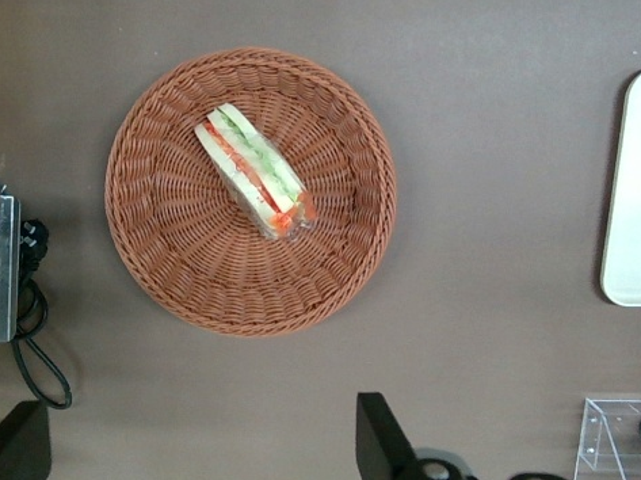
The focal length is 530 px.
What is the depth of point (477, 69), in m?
0.56
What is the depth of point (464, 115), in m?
0.57
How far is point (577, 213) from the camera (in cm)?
58.8
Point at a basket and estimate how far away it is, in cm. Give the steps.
Pixel: (193, 251)
Endpoints: (106, 191), (395, 191)
Size in pixels = 395 - 106 = 289 px
Physical size ≈ 29.2 cm
Depth = focal length × physical size / size in pixels = 530 × 29.2 / 289 = 53.6 cm
